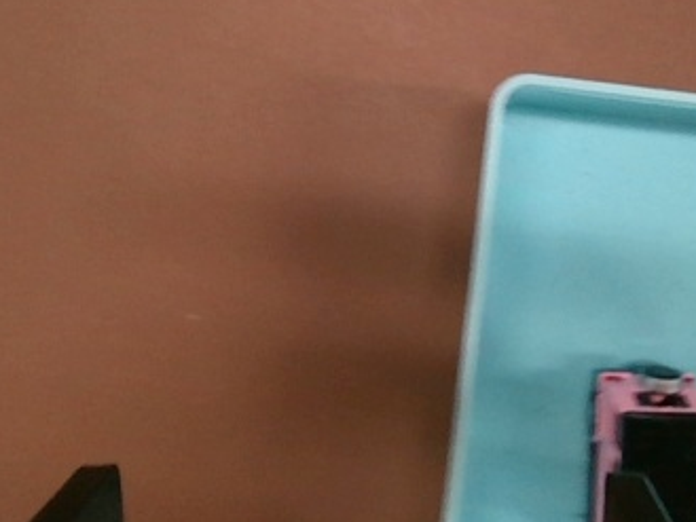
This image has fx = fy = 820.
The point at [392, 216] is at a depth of four hundred thirty millimetres.
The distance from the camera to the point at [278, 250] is four hundred thirty-nine millimetres.
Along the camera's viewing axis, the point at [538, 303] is four hundred twenty-nine millimetres out.
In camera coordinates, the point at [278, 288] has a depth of four hundred forty-two millimetres.
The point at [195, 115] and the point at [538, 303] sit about two hundred five millimetres from each other.
